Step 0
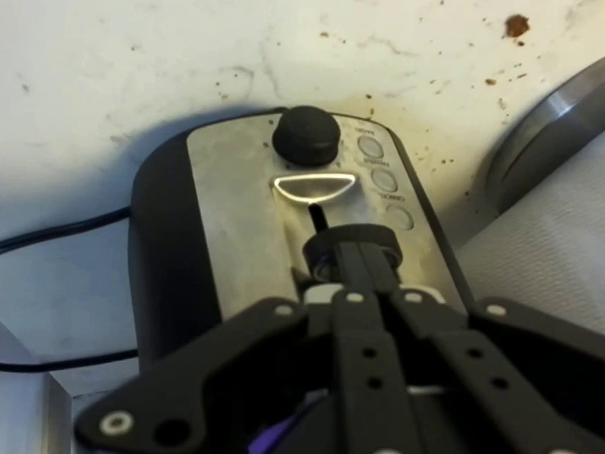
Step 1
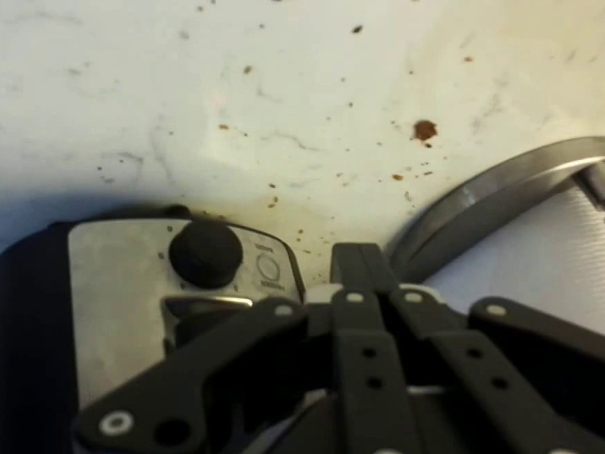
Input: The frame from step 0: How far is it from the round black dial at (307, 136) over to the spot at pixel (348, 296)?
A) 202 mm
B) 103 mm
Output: B
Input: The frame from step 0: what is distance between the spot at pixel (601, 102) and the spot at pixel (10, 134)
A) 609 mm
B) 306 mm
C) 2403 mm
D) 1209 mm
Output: B
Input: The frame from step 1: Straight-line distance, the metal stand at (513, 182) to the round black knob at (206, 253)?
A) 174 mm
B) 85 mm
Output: A
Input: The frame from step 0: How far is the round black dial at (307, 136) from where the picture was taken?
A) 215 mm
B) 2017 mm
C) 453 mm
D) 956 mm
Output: A
